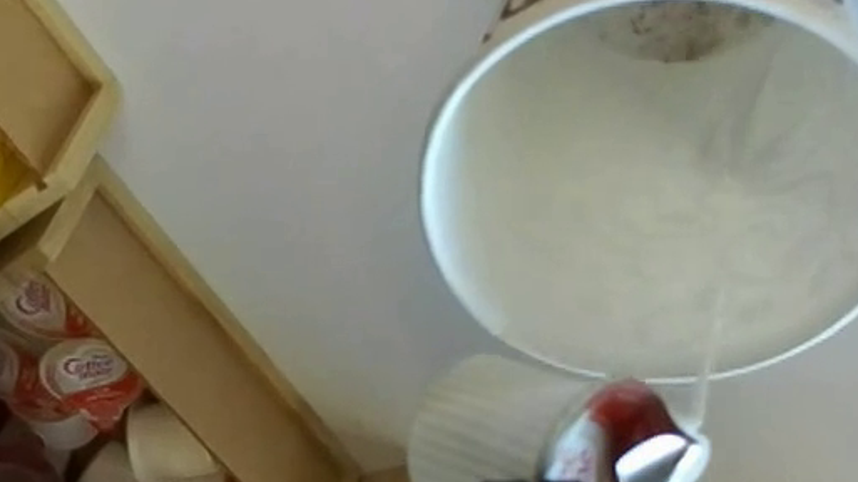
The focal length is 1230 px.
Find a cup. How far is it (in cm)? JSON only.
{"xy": [663, 196], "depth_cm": 28.4}
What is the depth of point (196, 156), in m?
0.393
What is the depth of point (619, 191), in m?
0.284
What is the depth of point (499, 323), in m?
0.257
